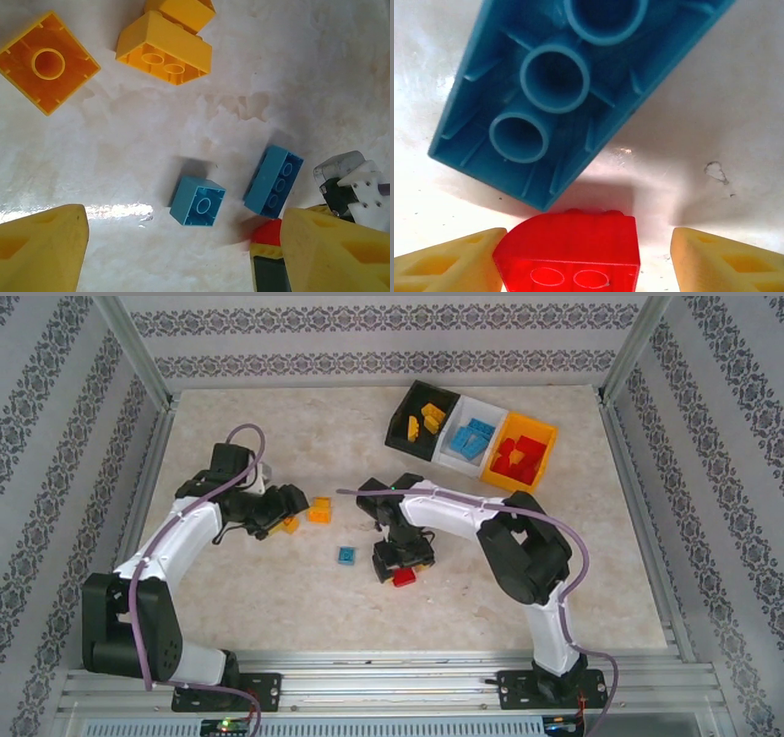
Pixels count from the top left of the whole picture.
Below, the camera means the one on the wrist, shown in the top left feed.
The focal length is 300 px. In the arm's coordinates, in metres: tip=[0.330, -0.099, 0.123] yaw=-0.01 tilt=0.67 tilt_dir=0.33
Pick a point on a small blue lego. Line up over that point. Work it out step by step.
Small blue lego: at (197, 201)
Going straight down, the gripper lands at: (76, 133)
Error right in the picture ≈ 0.078 m
Error up in the picture ≈ -0.062 m
Picture right, in the arm's axes = (cos(yaw), sin(yaw)) = (cos(-0.01), sin(-0.01)) = (1.000, -0.010)
Picture up, in the arm's axes = (-sin(yaw), cos(yaw)) = (0.010, 1.000)
Move = error right * picture right + error up * picture up = 0.078 * (1.000, -0.010) + (-0.062) * (0.010, 1.000) = (0.077, -0.063) m
New position = tip + move = (0.330, -0.099) + (0.077, -0.063) = (0.407, -0.162) m
Distance to move = sqrt(0.077^2 + (-0.063)^2) = 0.099 m
Lined up already (within 0.02 m)? 0.099 >= 0.02, so no
